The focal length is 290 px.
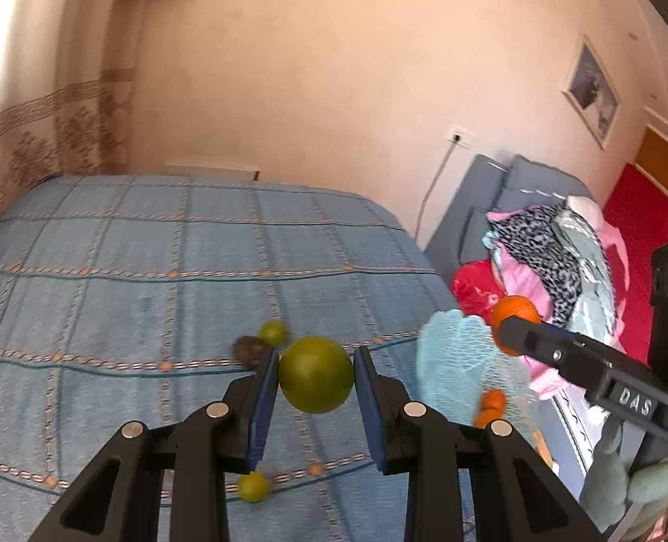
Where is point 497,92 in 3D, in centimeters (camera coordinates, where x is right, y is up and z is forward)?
(91.1, 98.2, 117.2)

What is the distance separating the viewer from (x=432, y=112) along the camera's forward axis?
1207 millimetres

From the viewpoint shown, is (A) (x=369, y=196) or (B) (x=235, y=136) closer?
(B) (x=235, y=136)

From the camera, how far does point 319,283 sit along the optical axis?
41.4 cm

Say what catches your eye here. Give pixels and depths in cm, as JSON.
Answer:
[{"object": "basket", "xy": [452, 360], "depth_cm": 36.8}, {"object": "bedspread", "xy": [131, 299], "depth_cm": 28.3}, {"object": "dark avocado", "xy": [249, 348], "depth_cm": 27.9}, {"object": "small green fruit", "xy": [272, 333], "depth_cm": 30.5}]

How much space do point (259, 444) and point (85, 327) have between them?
29.6 centimetres

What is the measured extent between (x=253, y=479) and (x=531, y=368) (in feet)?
4.378

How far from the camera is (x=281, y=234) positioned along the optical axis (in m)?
0.474

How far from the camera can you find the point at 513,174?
133.0 cm

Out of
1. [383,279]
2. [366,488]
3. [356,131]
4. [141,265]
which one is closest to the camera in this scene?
[366,488]

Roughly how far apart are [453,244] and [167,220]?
1.572 m

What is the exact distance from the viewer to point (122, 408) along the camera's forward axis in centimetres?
19.6

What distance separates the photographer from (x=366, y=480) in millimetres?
228

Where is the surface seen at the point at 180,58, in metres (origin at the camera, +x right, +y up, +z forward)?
(-0.558, 0.813, 0.751)

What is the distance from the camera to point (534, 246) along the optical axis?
1.273 m

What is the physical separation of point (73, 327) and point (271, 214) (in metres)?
0.381

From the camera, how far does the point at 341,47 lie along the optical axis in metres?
0.911

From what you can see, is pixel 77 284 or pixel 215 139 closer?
pixel 77 284
